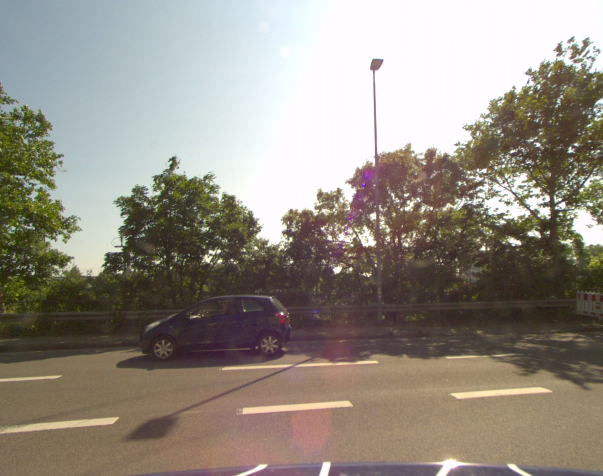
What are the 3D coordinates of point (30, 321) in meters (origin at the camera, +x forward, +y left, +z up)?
(13.50, 9.70, -3.05)

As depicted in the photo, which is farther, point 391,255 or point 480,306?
point 391,255

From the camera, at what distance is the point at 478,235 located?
62.4ft

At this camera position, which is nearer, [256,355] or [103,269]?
[256,355]

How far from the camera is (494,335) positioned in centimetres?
1175

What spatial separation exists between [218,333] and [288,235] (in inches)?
358

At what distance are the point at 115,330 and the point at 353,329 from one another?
8.68 metres

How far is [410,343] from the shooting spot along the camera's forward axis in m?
10.8

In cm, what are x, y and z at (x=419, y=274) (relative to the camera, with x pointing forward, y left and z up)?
(1469, -498, -151)

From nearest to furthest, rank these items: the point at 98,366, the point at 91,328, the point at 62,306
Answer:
the point at 98,366, the point at 91,328, the point at 62,306

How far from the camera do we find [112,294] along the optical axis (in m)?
13.9

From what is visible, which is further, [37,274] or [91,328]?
[37,274]

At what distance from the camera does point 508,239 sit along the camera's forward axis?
18512 millimetres

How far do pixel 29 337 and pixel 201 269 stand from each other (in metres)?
6.36

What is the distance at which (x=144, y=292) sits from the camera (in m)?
16.2

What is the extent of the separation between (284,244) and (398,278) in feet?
16.5

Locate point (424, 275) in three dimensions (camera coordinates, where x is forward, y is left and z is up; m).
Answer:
(14.52, -5.11, -1.54)

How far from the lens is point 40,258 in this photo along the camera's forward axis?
18.7 meters

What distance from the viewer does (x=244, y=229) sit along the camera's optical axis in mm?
14256

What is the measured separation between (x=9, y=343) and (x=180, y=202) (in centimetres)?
727

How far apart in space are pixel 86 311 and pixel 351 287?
10836 millimetres

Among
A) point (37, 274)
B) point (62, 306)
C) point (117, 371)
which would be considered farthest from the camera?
point (37, 274)

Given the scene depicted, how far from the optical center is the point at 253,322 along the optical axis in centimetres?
858
